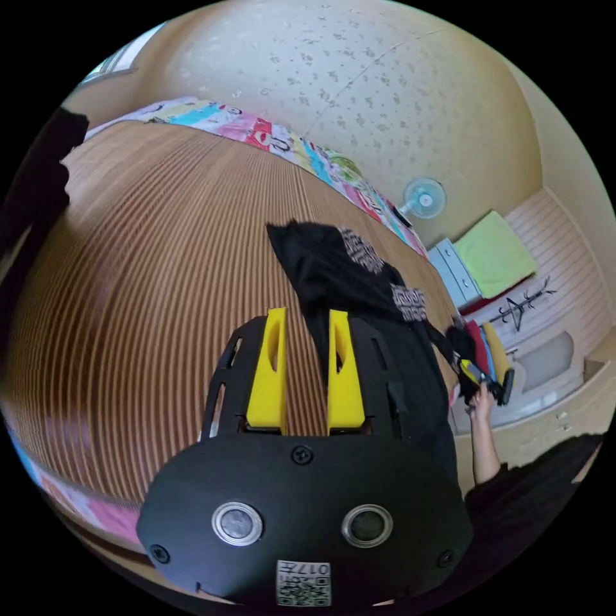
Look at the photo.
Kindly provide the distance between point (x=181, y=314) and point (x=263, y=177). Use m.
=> The real-world distance between point (x=181, y=314) and point (x=263, y=177) is approximately 0.410 m.
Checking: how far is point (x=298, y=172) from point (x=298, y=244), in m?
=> Straight-line distance, point (x=298, y=172) to point (x=298, y=244): 0.453 m.
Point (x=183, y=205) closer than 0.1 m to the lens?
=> No.
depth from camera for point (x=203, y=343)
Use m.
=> The camera's distance to point (x=203, y=343) comes out to 0.163 m.
